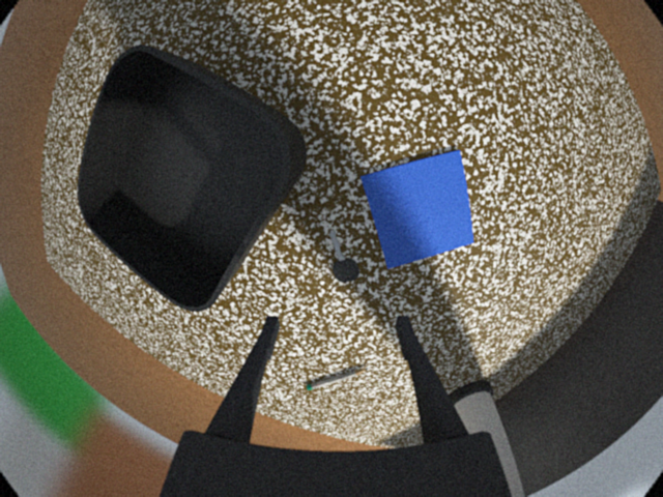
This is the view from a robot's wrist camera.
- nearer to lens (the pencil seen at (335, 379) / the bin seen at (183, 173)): the bin
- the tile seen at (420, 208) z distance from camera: 20.9 centimetres
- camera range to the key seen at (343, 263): 23.8 centimetres
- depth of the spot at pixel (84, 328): 140.2 centimetres
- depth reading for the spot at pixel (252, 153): 19.7 centimetres
